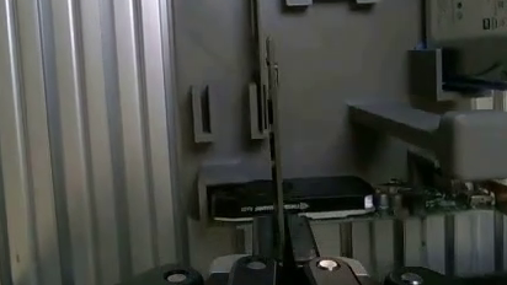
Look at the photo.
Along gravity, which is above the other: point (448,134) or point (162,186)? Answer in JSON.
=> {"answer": "point (448,134)"}
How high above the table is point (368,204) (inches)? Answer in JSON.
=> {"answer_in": 3.0}
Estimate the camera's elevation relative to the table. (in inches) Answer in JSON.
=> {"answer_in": 13.0}
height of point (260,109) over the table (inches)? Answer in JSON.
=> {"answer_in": 0.7}
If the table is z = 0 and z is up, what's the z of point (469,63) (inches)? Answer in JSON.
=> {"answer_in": 2.6}
